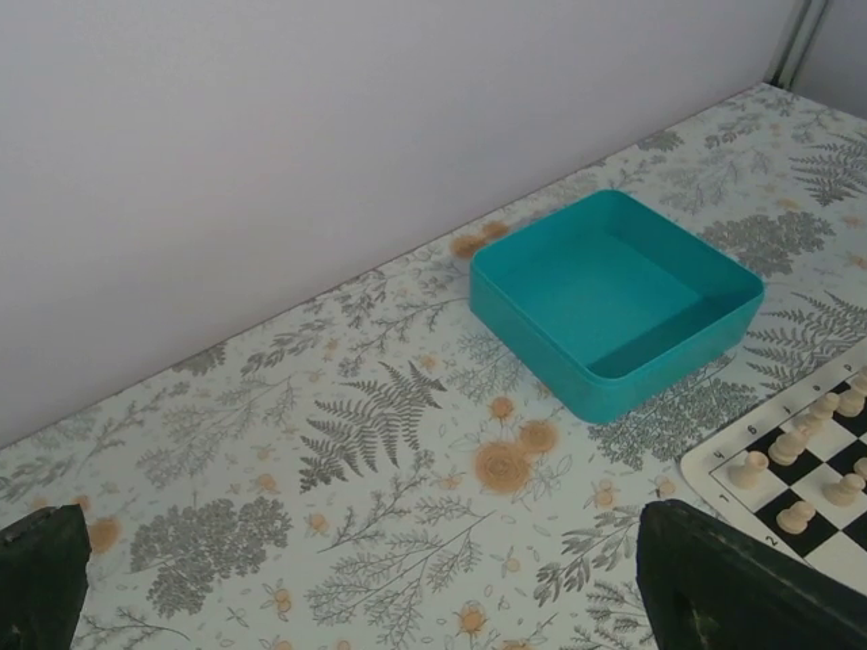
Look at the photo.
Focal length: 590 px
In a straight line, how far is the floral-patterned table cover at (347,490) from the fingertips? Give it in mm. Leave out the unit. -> 393
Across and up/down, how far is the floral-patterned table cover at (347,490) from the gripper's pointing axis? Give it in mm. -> 6 left / 252 down
